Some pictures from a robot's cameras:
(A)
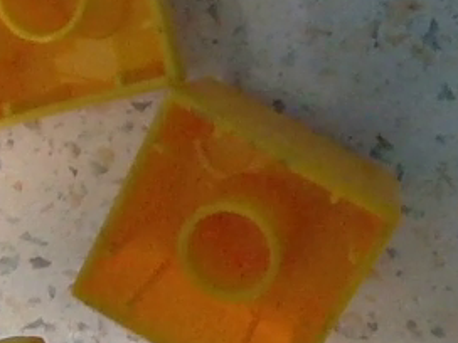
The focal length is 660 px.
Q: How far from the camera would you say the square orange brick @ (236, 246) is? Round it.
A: Its depth is about 9 centimeters.
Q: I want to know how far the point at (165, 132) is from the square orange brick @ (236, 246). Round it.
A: The distance is about 2 centimeters.
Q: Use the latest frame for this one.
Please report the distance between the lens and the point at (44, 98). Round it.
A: It's about 9 centimeters away.
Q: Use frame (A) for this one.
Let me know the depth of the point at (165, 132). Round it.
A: I'd estimate 8 centimeters.
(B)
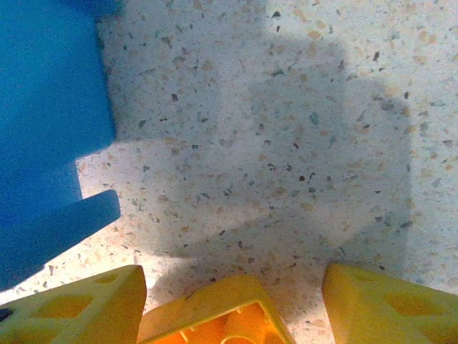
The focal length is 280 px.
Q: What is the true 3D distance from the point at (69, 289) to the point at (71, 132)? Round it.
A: Roughly 4 centimeters.
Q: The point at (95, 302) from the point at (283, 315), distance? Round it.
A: Approximately 6 centimeters.
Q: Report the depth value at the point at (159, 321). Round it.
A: Around 9 centimeters.
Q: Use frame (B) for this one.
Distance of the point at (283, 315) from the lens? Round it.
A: Roughly 10 centimeters.
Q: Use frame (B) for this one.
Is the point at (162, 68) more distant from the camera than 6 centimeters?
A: yep
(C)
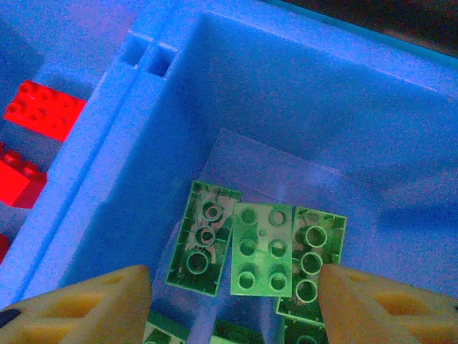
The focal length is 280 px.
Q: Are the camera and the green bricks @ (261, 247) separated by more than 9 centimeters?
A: yep
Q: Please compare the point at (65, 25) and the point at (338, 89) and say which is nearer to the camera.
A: Should be the point at (338, 89).
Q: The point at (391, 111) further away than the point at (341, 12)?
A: nope
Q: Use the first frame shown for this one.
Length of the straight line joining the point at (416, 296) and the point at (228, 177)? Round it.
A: Looks like 4 centimeters.
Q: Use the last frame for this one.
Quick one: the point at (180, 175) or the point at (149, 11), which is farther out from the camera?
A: The point at (180, 175) lies farther out.
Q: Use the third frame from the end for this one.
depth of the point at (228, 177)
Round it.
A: The camera is 9 centimeters from the point at (228, 177).
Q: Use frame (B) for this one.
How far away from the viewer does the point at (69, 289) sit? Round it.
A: About 7 centimeters.
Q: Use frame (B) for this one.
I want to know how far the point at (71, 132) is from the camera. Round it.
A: Roughly 8 centimeters from the viewpoint.
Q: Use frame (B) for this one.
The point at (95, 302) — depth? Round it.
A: Its depth is about 7 centimeters.
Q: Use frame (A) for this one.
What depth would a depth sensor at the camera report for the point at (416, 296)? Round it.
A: 10 centimeters or so.
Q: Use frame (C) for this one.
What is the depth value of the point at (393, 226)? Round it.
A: Estimated at 17 centimeters.
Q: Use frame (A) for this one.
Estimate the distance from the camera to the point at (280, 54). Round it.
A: 10 centimeters.
